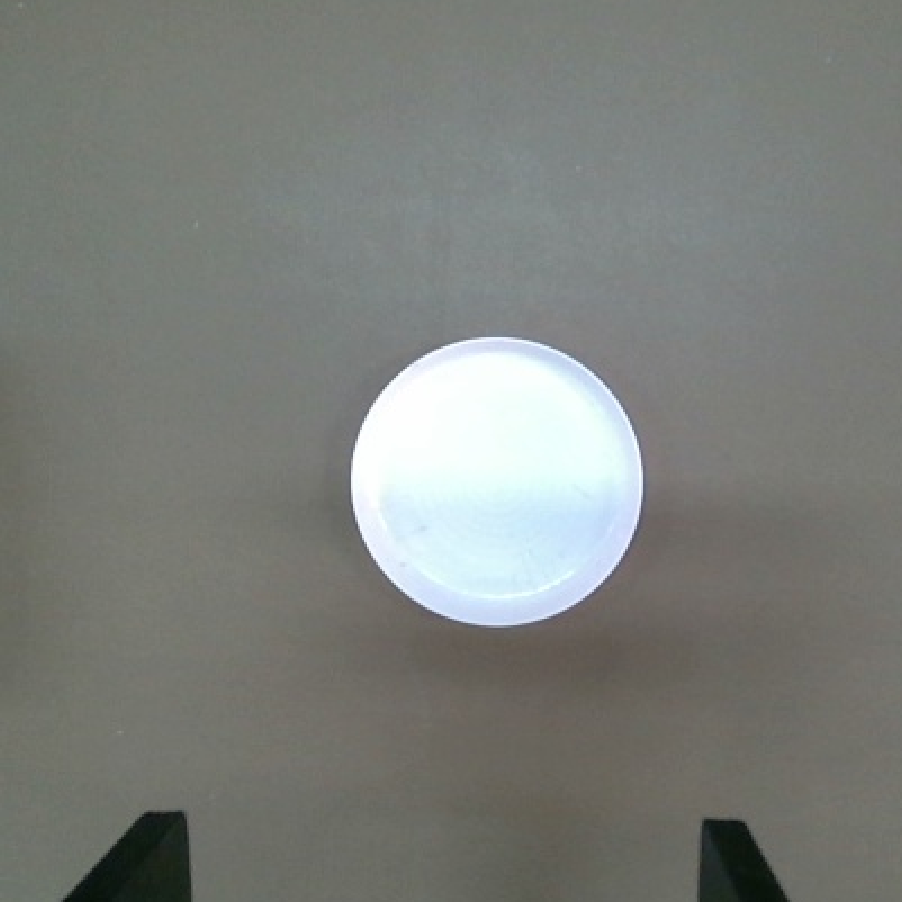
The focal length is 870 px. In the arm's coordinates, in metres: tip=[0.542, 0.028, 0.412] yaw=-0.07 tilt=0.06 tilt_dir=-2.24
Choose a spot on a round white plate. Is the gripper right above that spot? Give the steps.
Round white plate: pixel (495, 480)
Going straight down, the gripper lands at: (509, 508)
Error right in the image ~ -0.008 m
Error up in the image ~ 0.019 m
Image right, in the arm's axes = (cos(yaw), sin(yaw)) = (cos(-0.07), sin(-0.07)) = (0.998, -0.070)
Image up, in the arm's axes = (-sin(yaw), cos(yaw)) = (0.070, 0.998)
Move = error right * image right + error up * image up = -0.008 * (0.998, -0.070) + 0.019 * (0.070, 0.998) = (-0.007, 0.020) m
Goal = tip + move = (0.542, 0.028) + (-0.007, 0.020) = (0.535, 0.048) m
Distance to move = sqrt((-0.007)**2 + 0.020**2) = 0.021 m
Lined up (within 0.02 m)? 0.021 >= 0.02, so no
